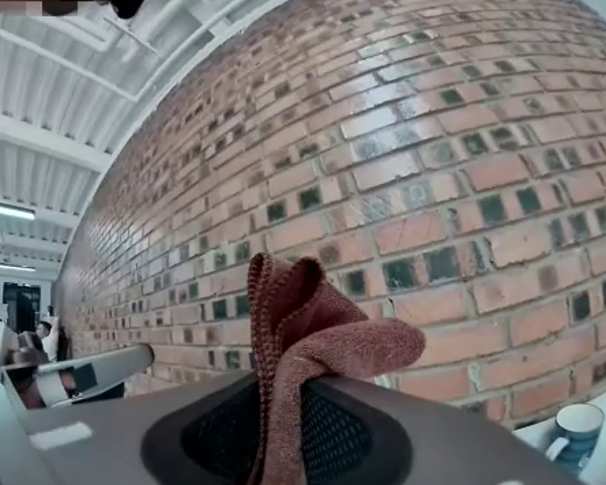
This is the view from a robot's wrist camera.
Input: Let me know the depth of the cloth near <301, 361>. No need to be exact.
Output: The depth is 9 centimetres.
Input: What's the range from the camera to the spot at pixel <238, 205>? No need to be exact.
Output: I'd estimate 49 centimetres.
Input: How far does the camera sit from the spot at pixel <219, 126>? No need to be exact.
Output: Depth: 62 centimetres.
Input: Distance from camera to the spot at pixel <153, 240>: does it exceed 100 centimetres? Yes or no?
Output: No.
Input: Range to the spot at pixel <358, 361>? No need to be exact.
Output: That's 9 centimetres.
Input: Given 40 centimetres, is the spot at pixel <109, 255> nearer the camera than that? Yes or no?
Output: No.
